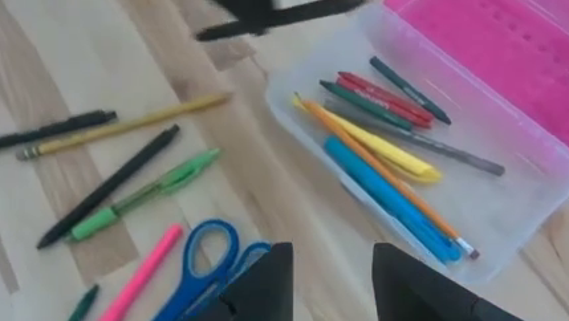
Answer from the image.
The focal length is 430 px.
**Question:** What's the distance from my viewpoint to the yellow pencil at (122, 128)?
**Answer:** 37.3cm.

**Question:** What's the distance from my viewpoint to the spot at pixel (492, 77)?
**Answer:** 37.4cm.

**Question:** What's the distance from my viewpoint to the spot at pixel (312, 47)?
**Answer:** 40.2cm.

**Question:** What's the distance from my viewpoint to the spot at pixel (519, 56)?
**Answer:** 38.0cm.

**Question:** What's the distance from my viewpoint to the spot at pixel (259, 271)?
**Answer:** 8.6cm.

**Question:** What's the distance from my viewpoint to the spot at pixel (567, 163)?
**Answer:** 30.5cm.

